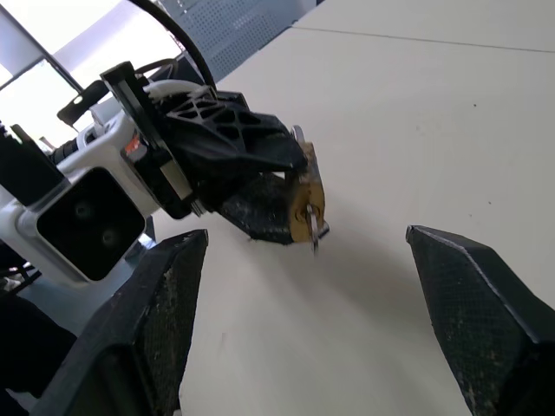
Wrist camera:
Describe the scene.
A white and black robot arm reaches in from the left, holding a small brass-coloured object over a pale, flat surface. Two dark gripper fingers belonging to the camera's own gripper show at the bottom left and right. A bright area and a grey perforated panel are in the background at the upper left.

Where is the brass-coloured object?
Between the other gripper's black fingers

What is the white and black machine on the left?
A robot arm with a gripper

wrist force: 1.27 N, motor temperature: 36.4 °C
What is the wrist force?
The wrist force is 1.27 N.

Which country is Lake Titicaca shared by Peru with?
Peru shares Lake Titicaca with Bolivia.

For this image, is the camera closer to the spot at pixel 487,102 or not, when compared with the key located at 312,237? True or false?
False

